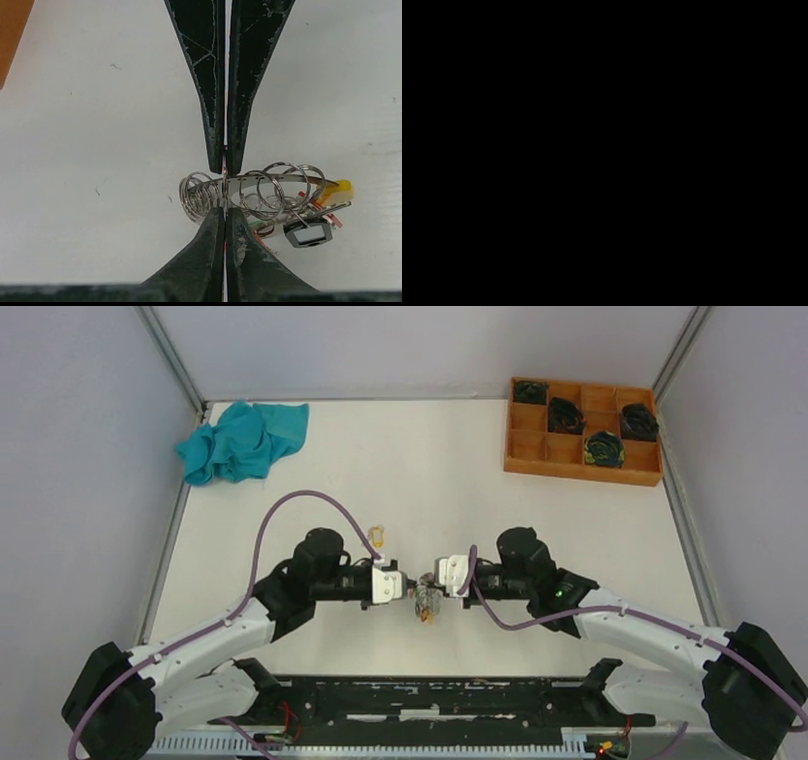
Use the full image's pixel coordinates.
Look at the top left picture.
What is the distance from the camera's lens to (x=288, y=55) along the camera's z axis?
32.7 cm

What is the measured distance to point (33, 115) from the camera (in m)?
0.432

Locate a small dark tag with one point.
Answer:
[308, 235]

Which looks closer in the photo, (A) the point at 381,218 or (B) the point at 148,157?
(A) the point at 381,218

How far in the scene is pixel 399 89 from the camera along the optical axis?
27.7cm

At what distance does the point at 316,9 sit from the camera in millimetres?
333

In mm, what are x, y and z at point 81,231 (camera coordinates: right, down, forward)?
(-107, 73, 347)

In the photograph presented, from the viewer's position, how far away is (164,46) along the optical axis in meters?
0.390

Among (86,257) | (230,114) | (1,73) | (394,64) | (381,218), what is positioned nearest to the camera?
(230,114)

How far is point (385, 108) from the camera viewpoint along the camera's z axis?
0.906 feet

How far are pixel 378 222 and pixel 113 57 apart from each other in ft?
1.010

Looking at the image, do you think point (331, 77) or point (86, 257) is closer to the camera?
point (331, 77)

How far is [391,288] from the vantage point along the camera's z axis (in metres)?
0.231

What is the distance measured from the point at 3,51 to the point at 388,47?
425 mm

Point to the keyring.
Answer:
(276,189)

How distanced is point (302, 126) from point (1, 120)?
1.127 ft

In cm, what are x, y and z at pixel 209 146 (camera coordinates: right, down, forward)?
(0.4, -0.2, 14.9)

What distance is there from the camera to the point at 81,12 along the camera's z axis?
0.464 m

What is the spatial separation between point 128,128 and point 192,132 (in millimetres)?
69
